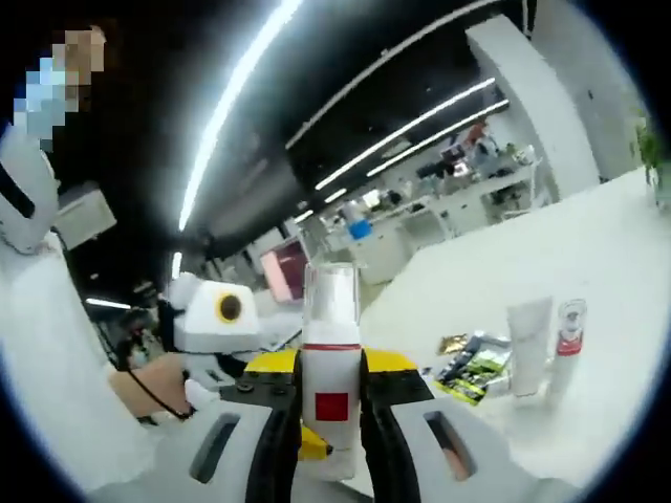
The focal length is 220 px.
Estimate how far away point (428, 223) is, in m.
1.983
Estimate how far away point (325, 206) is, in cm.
533.4
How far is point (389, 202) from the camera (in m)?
4.695
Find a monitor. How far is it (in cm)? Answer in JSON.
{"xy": [285, 262], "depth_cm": 80.8}
